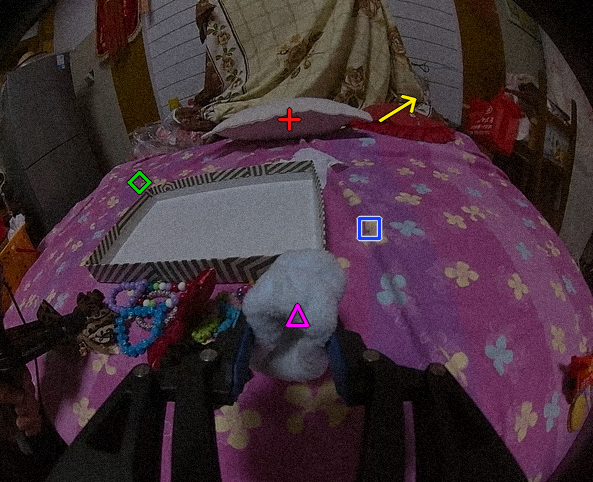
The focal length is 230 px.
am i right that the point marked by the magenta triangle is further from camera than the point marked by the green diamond no
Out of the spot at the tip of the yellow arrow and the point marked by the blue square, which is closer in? The point marked by the blue square is closer to the camera.
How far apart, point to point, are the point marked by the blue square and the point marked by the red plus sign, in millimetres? 402 mm
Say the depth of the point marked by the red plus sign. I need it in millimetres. The depth is 489 mm.
